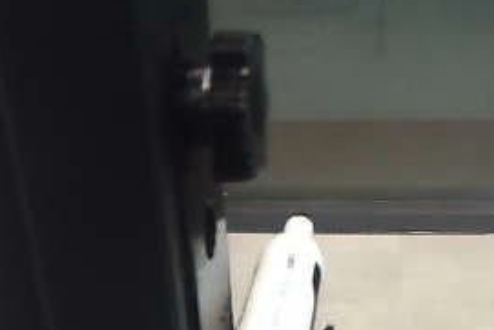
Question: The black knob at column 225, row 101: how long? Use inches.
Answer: 0.8 inches.

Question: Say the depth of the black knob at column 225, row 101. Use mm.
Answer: 114 millimetres.

